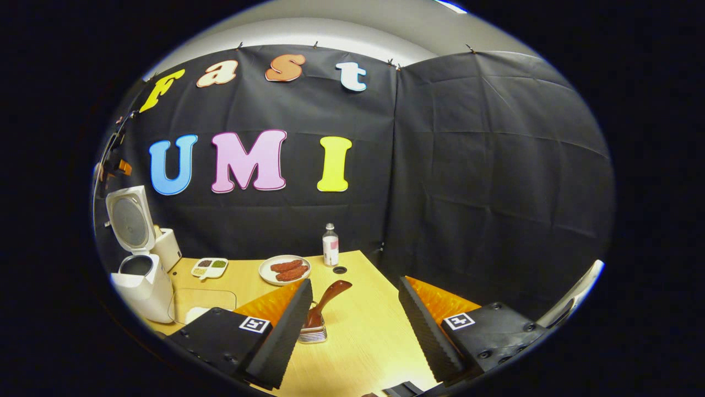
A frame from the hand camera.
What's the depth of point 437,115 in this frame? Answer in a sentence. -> The estimated depth of point 437,115 from the camera is 731 millimetres.
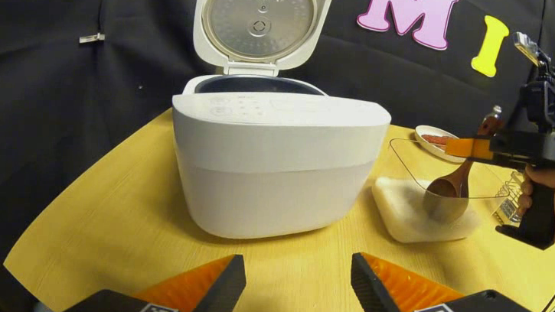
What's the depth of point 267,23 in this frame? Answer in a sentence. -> The estimated depth of point 267,23 from the camera is 378 millimetres.
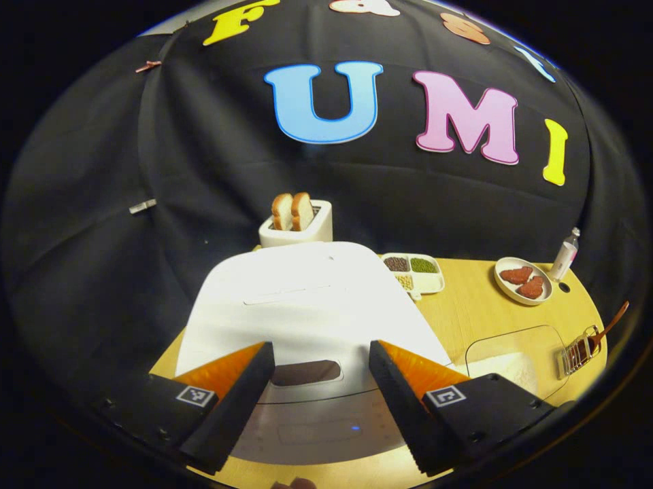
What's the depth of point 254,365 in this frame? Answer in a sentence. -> The estimated depth of point 254,365 from the camera is 108 millimetres.
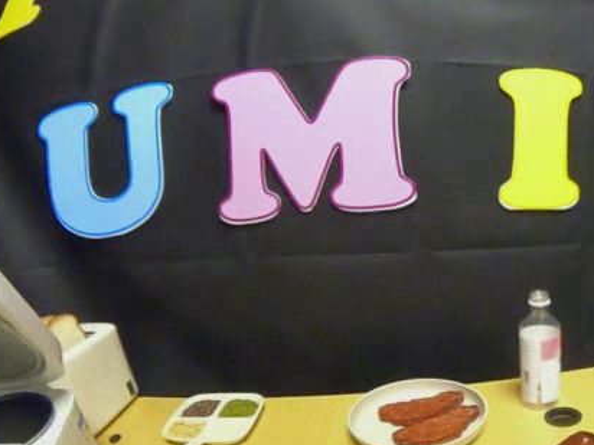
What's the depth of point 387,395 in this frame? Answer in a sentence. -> The estimated depth of point 387,395 from the camera is 672 millimetres.
